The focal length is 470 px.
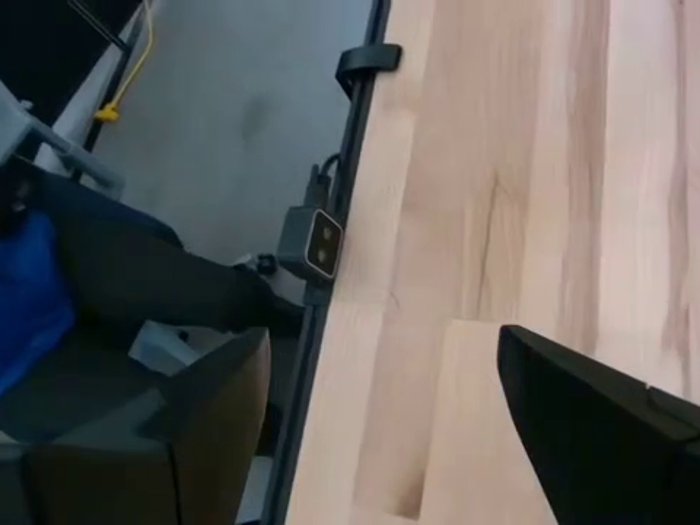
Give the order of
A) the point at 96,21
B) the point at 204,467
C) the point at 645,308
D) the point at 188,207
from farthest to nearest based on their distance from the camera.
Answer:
the point at 96,21, the point at 188,207, the point at 645,308, the point at 204,467

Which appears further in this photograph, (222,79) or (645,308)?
(222,79)

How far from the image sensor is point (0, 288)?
68.2 centimetres

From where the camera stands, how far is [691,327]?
27.8 cm

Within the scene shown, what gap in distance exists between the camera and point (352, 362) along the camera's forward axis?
13.66 inches

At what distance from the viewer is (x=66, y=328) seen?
31.22 inches

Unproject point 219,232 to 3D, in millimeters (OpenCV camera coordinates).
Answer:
(-414, -94, 1485)

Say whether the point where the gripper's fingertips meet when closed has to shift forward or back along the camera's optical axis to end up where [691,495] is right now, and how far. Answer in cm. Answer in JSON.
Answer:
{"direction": "back", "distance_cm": 5.4}

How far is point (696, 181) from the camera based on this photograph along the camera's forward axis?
0.998ft

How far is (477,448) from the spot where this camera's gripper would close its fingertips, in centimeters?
22.4

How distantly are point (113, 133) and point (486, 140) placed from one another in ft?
6.226

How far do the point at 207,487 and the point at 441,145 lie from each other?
35.1cm

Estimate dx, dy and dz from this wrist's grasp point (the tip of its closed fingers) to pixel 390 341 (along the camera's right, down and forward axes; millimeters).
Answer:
(21, 38, 232)

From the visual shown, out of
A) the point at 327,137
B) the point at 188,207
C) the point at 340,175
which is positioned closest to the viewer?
the point at 340,175

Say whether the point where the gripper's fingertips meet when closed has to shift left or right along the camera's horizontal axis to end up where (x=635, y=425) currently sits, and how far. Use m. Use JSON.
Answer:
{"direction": "right", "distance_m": 0.031}

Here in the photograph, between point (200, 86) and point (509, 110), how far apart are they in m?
1.656

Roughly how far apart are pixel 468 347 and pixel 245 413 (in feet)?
0.840

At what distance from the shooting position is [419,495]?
0.301 m

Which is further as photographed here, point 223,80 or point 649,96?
point 223,80

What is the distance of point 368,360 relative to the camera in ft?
1.124

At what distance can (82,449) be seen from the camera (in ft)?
0.138

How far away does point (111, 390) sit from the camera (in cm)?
76.7

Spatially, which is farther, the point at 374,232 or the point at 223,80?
the point at 223,80

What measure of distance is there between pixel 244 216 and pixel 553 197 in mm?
1232

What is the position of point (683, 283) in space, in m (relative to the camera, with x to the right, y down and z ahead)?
(0.200, 0.013, 0.287)

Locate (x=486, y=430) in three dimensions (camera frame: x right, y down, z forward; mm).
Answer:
(86, 106, 299)

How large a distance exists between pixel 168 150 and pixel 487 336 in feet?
5.424
